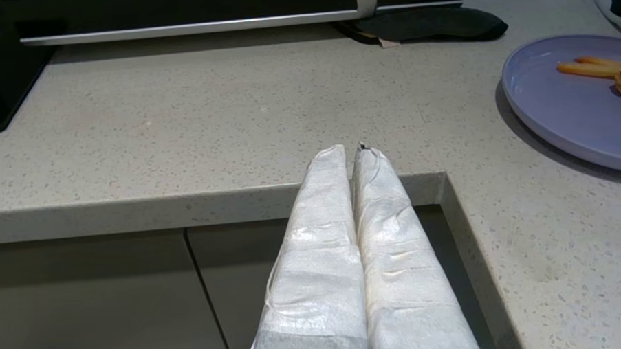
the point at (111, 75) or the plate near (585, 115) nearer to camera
plate near (585, 115)
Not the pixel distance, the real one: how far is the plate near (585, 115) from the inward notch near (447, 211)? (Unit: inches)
6.7
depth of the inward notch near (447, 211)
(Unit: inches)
14.1
